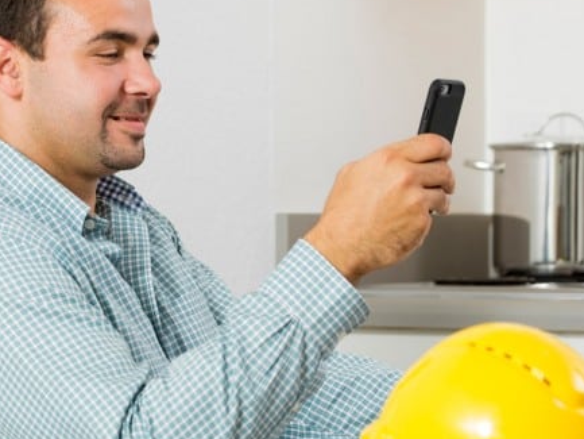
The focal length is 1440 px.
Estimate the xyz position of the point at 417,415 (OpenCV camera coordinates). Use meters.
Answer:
(0.06, 0.10, 0.74)

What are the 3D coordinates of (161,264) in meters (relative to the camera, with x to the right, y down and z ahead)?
(-0.13, 0.04, 1.45)

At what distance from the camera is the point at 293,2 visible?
219cm

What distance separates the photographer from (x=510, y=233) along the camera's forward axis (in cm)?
241

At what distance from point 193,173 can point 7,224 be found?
31.5 inches

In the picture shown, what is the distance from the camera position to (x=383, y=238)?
40.9 inches

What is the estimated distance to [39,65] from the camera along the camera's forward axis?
1293 millimetres

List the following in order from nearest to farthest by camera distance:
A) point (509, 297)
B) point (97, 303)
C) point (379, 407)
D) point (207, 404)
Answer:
point (207, 404)
point (97, 303)
point (379, 407)
point (509, 297)

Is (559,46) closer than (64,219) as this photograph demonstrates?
No

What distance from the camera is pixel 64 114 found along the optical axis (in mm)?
1290

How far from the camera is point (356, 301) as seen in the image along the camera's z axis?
105cm

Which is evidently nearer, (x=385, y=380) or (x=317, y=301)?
(x=317, y=301)

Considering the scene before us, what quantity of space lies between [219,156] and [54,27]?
74cm

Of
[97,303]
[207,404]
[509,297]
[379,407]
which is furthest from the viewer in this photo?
[509,297]

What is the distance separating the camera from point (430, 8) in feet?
8.38

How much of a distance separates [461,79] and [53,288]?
1.65 meters

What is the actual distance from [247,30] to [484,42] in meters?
0.80

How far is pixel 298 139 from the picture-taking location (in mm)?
2196

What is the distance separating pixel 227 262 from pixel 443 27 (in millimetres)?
779

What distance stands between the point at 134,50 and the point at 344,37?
101 centimetres

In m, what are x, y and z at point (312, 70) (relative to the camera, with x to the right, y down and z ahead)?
(0.03, -0.23, 2.23)

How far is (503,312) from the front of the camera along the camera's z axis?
1.99 metres

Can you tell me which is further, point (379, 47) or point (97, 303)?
point (379, 47)
